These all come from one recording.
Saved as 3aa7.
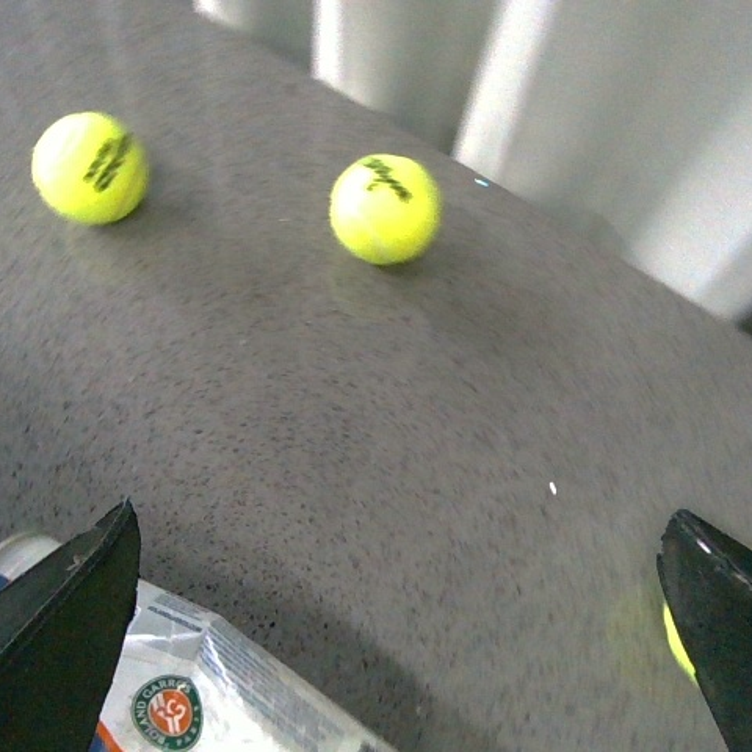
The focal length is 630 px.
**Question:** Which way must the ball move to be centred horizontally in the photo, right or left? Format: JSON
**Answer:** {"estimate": "right"}

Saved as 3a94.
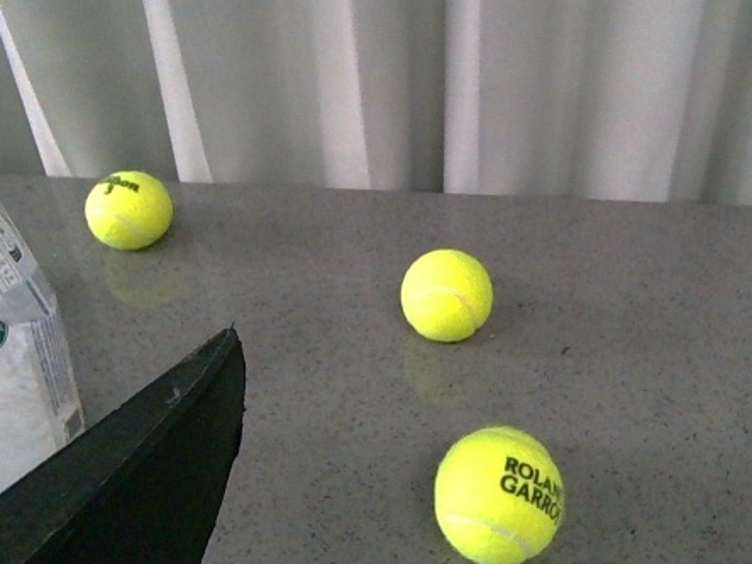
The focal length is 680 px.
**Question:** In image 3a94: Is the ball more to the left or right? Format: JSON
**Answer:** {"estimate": "right"}

